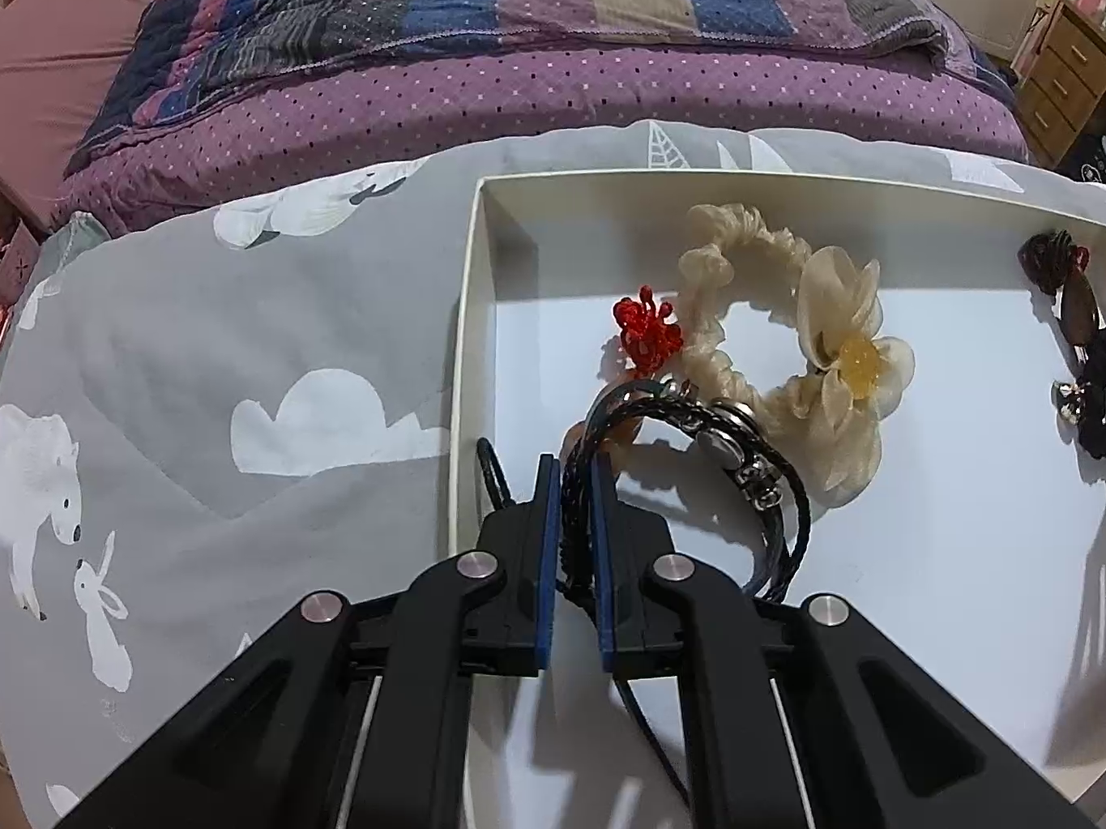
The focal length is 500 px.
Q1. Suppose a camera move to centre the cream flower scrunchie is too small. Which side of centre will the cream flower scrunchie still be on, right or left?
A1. Right.

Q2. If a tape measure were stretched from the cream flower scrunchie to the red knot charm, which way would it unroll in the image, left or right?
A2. Left.

